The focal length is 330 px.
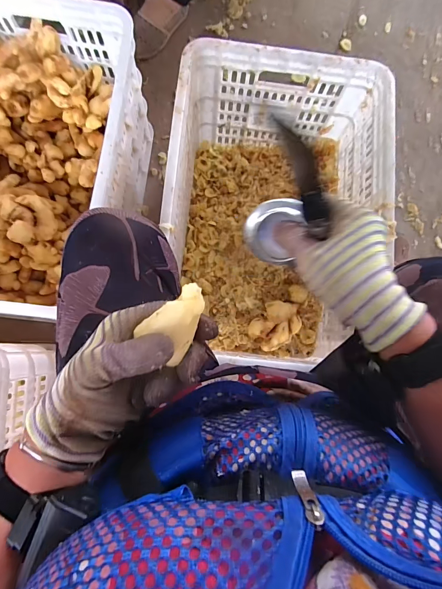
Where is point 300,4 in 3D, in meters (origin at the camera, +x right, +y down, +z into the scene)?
(0.212, -0.776, 0.884)

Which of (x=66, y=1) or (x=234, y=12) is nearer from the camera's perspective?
(x=66, y=1)

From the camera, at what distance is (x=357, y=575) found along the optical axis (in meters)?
0.144

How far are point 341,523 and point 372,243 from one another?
18.5 cm

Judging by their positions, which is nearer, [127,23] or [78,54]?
[127,23]

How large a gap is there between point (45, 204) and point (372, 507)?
67.1 cm

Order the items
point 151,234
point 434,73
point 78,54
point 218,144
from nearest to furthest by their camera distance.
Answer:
point 151,234 → point 78,54 → point 218,144 → point 434,73

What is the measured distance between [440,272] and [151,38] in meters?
0.873

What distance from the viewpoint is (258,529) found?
16.5 cm

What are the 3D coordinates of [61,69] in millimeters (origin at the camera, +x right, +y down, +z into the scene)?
(-299, -420, 617)

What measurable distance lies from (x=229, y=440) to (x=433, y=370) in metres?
0.159

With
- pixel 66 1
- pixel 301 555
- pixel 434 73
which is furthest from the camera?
pixel 434 73

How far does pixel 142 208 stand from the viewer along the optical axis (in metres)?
0.782

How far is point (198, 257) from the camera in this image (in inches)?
29.22

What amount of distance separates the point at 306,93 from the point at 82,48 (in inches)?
16.66

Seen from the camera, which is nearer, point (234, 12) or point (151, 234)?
point (151, 234)

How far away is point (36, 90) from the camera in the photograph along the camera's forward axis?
646 millimetres

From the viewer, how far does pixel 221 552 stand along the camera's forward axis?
0.518ft

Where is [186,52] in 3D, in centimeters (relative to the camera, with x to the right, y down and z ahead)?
(-5.6, -39.2, 53.5)

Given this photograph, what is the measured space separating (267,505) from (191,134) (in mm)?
643

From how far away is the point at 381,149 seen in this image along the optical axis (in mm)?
541

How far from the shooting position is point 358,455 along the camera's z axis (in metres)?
0.245

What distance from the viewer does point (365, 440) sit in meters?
0.259
